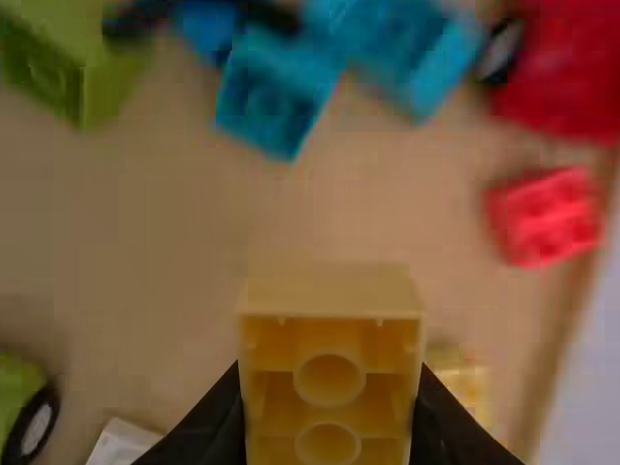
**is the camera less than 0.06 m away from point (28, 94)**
no

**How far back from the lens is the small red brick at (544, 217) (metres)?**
0.143

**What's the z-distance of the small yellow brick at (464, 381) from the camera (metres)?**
0.151

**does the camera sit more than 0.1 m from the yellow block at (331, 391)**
no

